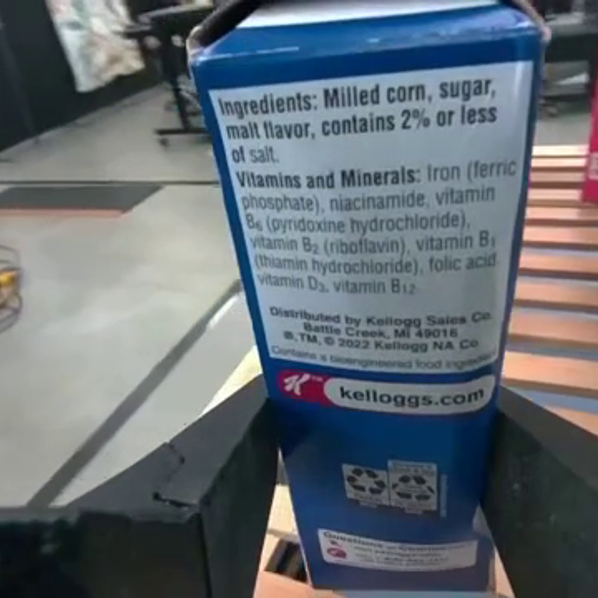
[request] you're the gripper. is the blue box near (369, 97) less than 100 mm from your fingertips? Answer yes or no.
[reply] Yes
